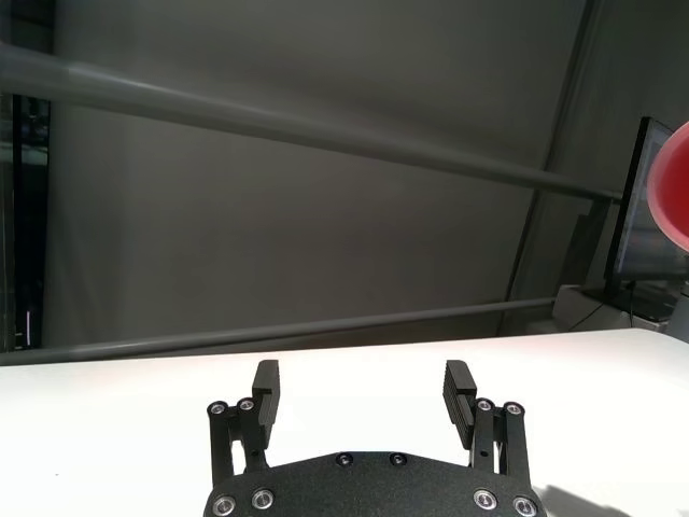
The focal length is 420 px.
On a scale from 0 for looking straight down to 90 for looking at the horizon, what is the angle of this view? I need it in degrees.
75

